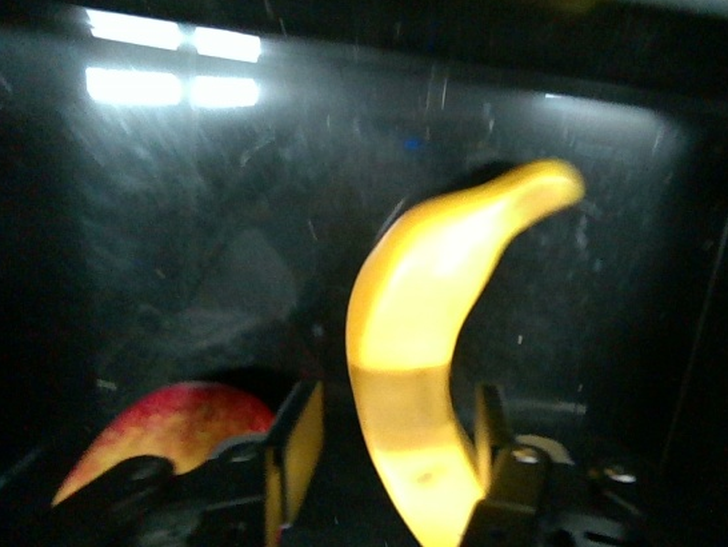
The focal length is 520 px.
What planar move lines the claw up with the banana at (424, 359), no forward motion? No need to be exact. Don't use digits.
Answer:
Nine millimetres to the right; nineteen millimetres up.
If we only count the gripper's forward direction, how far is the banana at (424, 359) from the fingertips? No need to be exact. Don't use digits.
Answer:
Eleven millimetres.
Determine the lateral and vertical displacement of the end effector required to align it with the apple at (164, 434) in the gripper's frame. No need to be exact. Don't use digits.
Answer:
Seventy-five millimetres to the left; two millimetres down.
